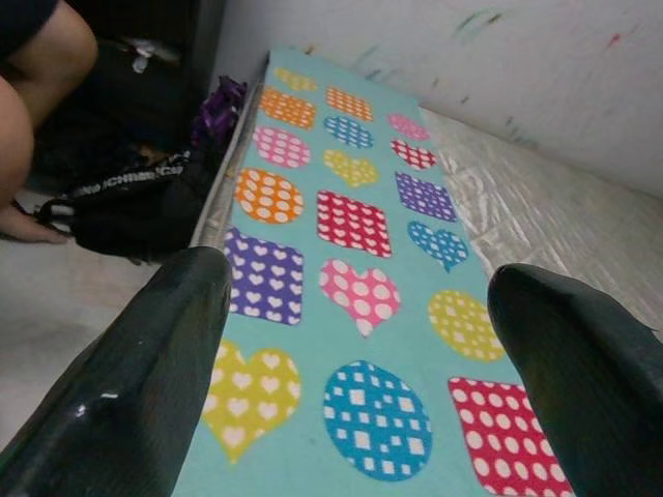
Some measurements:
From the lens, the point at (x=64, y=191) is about 975mm away.
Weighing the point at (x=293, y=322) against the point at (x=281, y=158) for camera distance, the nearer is the point at (x=293, y=322).
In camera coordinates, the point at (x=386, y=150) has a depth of 990mm.
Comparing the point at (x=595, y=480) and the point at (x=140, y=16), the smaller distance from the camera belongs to the point at (x=595, y=480).
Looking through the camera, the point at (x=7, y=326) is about 784mm away.
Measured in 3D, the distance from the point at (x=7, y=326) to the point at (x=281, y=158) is 600mm.
